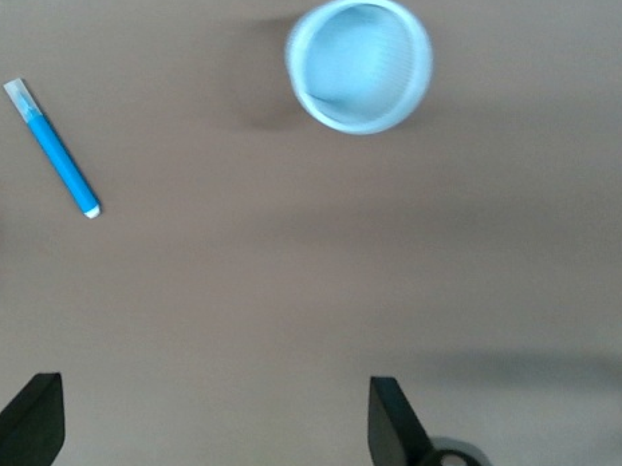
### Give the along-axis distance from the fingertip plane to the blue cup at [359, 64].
289 mm.

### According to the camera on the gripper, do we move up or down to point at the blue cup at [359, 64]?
Up.

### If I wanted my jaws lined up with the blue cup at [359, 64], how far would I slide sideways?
100 mm right.

